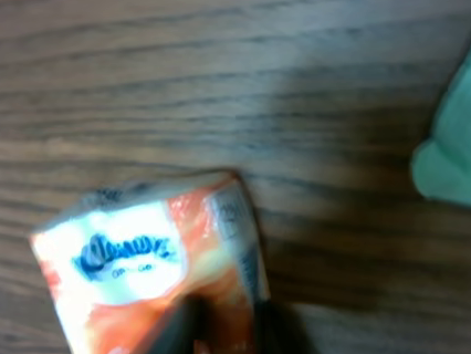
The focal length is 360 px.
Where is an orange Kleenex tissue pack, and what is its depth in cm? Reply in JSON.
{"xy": [150, 246], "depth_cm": 8.7}
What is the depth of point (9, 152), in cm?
11.6
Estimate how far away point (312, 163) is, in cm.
9.4
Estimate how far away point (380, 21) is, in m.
0.08
